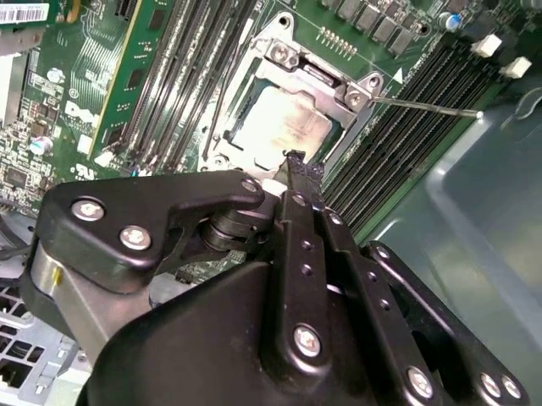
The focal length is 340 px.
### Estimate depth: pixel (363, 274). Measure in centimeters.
About 9.3 centimeters.

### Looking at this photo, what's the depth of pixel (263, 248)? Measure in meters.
About 0.111 meters.

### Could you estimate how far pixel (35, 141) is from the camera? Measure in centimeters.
About 19.1 centimeters.

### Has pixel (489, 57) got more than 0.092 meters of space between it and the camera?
Yes.

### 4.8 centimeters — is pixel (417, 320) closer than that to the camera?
No.

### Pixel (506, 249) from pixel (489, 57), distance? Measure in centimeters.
About 9.2 centimeters.

